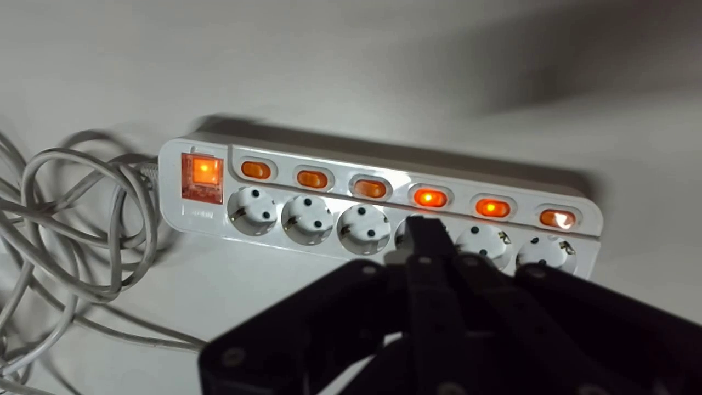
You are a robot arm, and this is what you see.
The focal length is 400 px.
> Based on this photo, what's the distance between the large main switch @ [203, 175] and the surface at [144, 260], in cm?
about 10 cm
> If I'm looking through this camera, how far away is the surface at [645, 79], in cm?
about 27 cm
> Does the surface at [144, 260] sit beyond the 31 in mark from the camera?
no
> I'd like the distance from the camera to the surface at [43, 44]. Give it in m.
about 0.32 m
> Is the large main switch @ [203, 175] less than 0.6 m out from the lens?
yes
